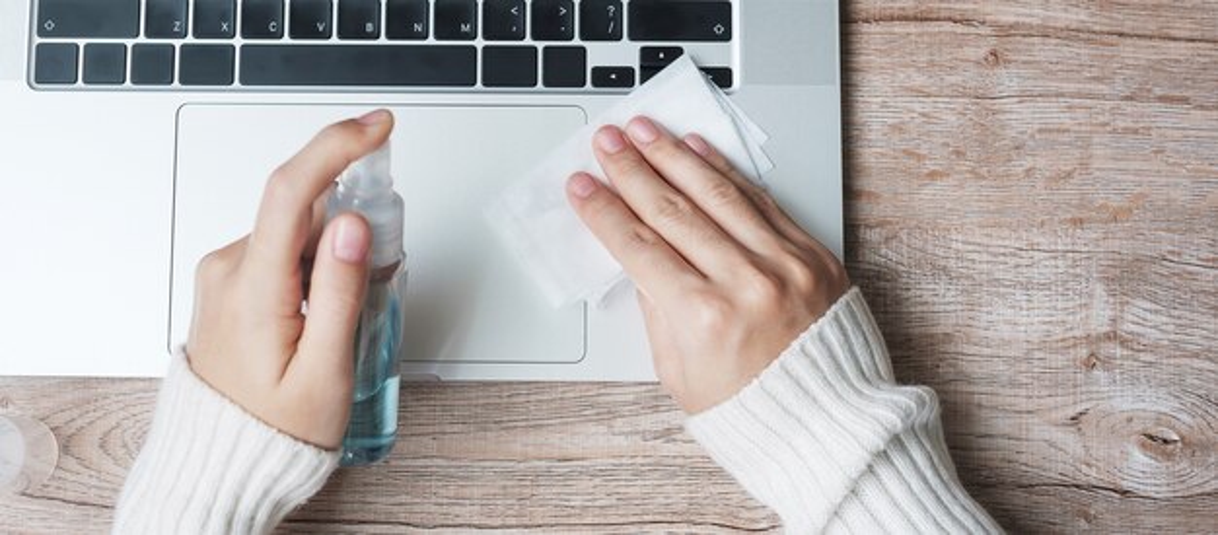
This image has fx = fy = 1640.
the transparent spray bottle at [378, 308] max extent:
11.3 centimetres
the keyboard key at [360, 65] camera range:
63.6 centimetres
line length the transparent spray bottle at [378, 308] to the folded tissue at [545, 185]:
8.3 centimetres
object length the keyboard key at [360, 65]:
9.1 centimetres
